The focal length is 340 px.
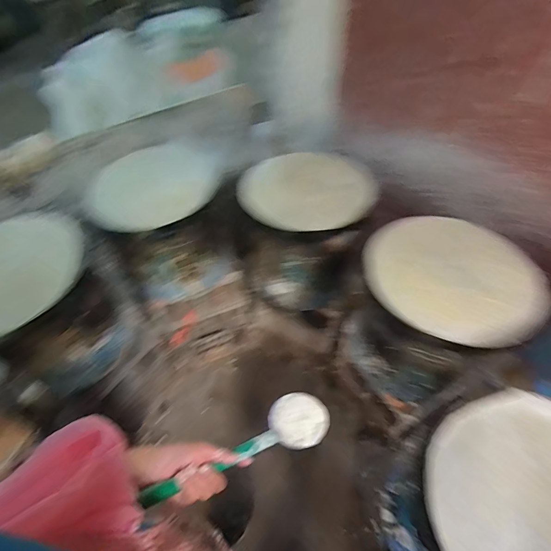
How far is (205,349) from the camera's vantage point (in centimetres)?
159.4

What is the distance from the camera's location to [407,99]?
1154 millimetres

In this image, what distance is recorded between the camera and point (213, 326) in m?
1.646

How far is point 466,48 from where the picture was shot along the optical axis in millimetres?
976

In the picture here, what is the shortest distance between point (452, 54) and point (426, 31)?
0.106 m

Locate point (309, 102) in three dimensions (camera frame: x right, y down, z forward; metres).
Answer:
(0.143, -0.715, 1.401)

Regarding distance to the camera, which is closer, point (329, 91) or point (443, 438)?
point (443, 438)

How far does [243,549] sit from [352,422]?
0.594 m

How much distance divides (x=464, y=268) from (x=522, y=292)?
128 mm

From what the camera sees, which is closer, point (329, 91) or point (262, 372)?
point (329, 91)

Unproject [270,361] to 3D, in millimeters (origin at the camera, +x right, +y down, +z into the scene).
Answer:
(-23, 400, 1571)

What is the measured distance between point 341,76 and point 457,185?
0.578m

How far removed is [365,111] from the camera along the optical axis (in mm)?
1261

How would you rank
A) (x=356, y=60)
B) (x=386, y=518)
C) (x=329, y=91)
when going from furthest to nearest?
(x=329, y=91)
(x=356, y=60)
(x=386, y=518)

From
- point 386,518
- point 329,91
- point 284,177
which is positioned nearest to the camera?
point 386,518

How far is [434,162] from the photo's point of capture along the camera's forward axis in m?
1.202

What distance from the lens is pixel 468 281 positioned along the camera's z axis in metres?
0.820

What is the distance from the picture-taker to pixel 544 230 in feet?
3.665

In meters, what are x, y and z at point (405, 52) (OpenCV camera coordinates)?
(0.414, -0.711, 1.081)

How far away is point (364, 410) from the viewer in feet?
4.929

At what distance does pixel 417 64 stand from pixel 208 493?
1274 millimetres

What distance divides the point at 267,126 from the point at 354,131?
0.404 m

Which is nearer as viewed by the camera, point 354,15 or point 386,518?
point 386,518
